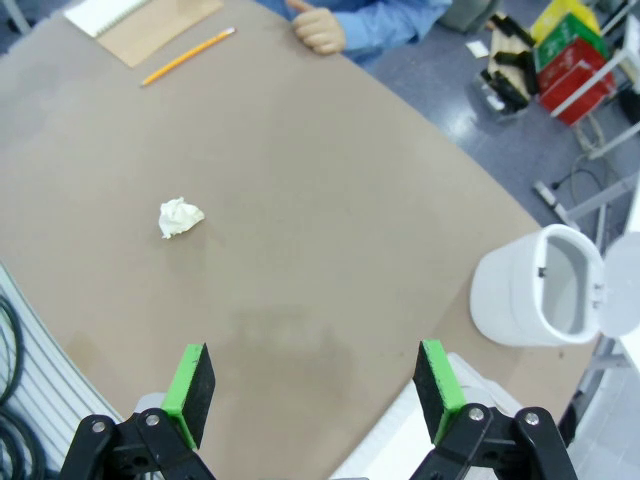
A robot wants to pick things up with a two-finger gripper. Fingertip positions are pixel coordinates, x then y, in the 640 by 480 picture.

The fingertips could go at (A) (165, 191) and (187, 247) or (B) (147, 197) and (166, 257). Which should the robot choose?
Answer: A

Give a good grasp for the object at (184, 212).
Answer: [[172, 195], [188, 239]]

